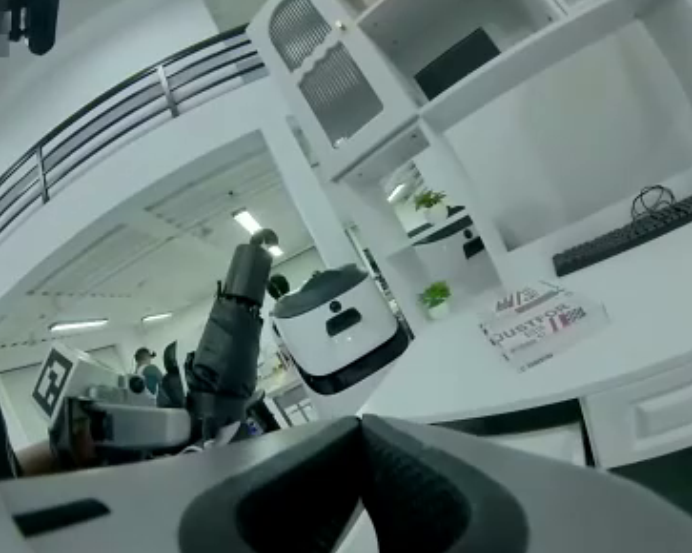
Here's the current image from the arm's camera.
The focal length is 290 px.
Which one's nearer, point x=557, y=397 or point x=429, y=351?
point x=557, y=397
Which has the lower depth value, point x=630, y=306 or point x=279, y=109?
point x=630, y=306
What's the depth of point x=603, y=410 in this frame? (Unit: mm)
258 millimetres
